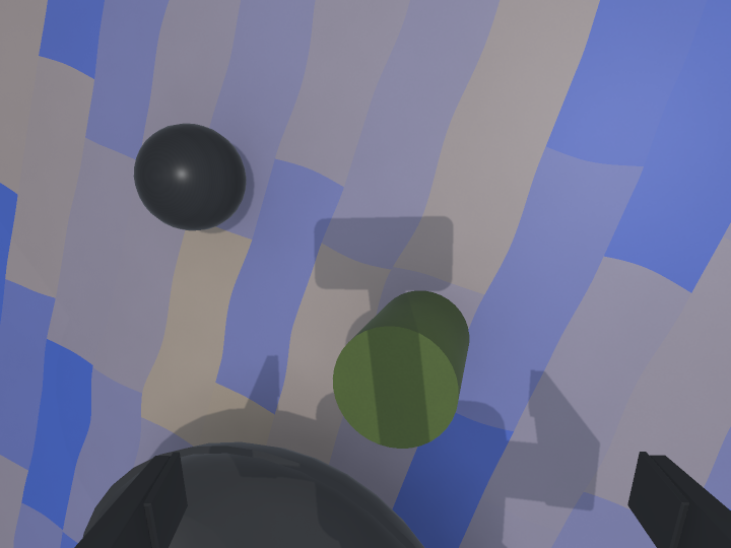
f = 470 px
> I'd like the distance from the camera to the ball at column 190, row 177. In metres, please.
The depth is 0.170 m.
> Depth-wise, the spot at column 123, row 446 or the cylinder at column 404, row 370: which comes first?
the cylinder at column 404, row 370
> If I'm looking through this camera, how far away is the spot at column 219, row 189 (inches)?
7.0 in or so.
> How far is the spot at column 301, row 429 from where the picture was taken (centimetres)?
Roughly 22.0 cm.
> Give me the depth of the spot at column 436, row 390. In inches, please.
Around 5.5 in.
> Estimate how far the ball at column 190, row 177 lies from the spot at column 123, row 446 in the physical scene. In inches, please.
That's roughly 6.5 in.
